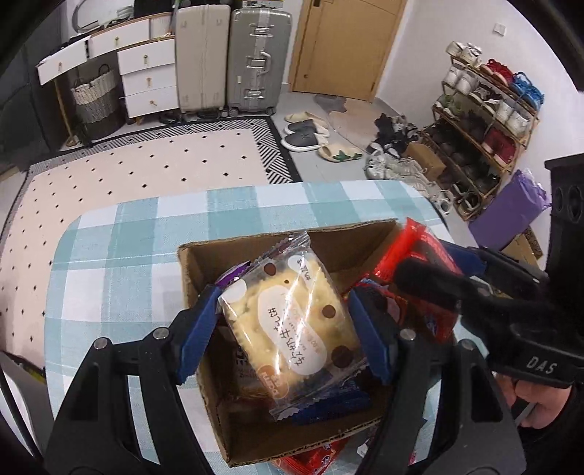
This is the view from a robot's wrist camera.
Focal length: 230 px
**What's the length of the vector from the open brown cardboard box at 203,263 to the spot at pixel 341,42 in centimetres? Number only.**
248.3

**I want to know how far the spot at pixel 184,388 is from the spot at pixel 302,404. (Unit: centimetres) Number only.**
16.3

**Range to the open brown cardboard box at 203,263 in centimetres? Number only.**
18.6

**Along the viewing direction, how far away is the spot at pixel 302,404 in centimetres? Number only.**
10.4

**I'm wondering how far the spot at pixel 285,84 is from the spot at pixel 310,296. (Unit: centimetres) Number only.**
241.2

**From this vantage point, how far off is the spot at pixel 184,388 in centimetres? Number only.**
18.4

